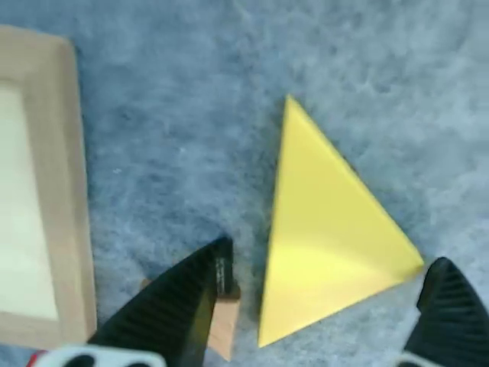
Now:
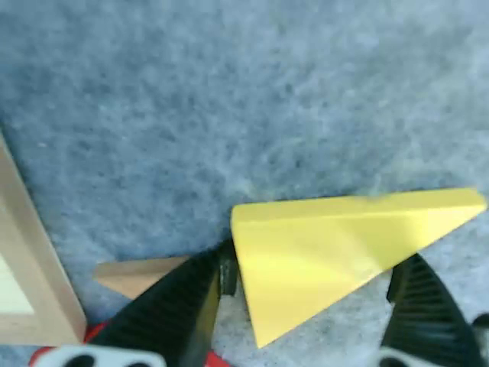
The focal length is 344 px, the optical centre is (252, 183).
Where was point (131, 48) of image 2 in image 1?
[220, 111]
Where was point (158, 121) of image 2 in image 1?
[223, 169]
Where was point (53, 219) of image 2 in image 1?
[101, 235]
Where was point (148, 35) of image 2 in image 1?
[237, 104]
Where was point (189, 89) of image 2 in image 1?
[257, 149]
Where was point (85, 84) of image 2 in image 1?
[172, 131]
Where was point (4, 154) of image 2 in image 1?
[81, 175]
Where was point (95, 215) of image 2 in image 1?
[140, 237]
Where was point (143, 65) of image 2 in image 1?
[226, 124]
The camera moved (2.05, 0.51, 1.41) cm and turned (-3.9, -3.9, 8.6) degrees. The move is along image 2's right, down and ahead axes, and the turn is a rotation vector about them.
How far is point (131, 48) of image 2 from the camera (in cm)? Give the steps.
Same point in image 1: (220, 111)
Lens distortion: small
With the camera's turn undone = (220, 111) rotated by (3.9, 3.9, -8.6) degrees = (231, 91)
Parallax in x = 231 − 131 = 100 px
Pixels from centre = 231 − 252 = -21 px
Depth = (focal length × move right − pixels from centre × move ahead) ÷ parallax = (344 × 2.05 − (-21) × 1.41) ÷ 100 = (705.2 − (-29.61)) ÷ 100 = 734.81 ÷ 100 = 7.3 cm
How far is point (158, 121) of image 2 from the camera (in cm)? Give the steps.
Same point in image 1: (223, 169)
Lens distortion: small
With the camera's turn undone = (223, 169) rotated by (3.9, 3.9, -8.6) degrees = (243, 148)
Parallax in x = 243 − 158 = 85 px
Pixels from centre = 243 − 252 = -9 px
Depth = (focal length × move right − pixels from centre × move ahead) ÷ parallax = (344 × 2.05 − (-9) × 1.41) ÷ 85 = (705.2 − (-12.69)) ÷ 85 = 717.89 ÷ 85 = 8.4 cm
